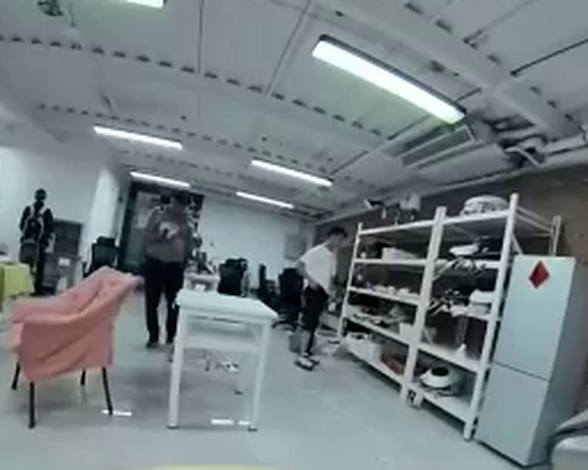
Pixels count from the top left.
How far does the camera sit from the point at column 157, row 53?
Options: 3.55 m | 1.73 m
=> 3.55 m
From where this photo was taken, how far away is the point at column 357, row 411?
Options: 1.77 m | 4.16 m | 2.71 m
=> 2.71 m
The point at column 198, row 90 is how far from the camera?
Options: 3.88 m | 2.69 m | 1.87 m
=> 3.88 m
depth of the point at column 529, row 85
Options: 4.27 m | 2.30 m
=> 2.30 m
Distance of the point at column 357, row 411 relative to the point at column 203, row 111?
Options: 7.56 m | 4.24 m
=> 4.24 m
Need the farther of the point at column 182, row 120 and the point at column 141, row 193 from the camera.
Options: the point at column 182, row 120 | the point at column 141, row 193
=> the point at column 141, row 193
Can you measure the point at column 141, row 193 to the point at column 182, row 120?
Options: 4.43 m | 2.09 m | 9.39 m | 19.90 m
=> 2.09 m
How far is the point at column 203, row 111 from me, looking through this camera?
Options: 2.33 m | 4.86 m | 1.12 m | 10.12 m
=> 4.86 m
